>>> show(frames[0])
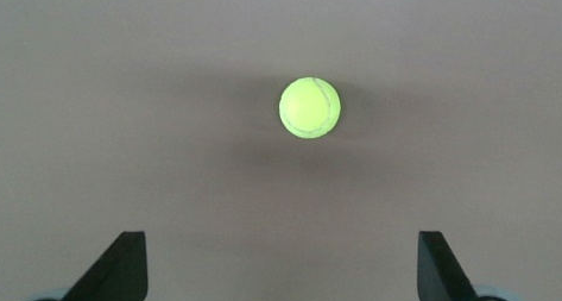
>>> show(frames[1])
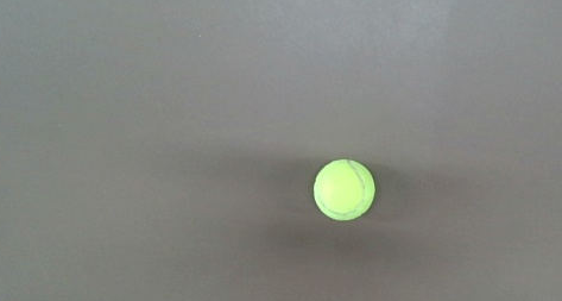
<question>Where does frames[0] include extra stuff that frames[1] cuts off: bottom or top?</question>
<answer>bottom</answer>
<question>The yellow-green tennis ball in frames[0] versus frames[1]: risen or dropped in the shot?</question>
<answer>risen</answer>
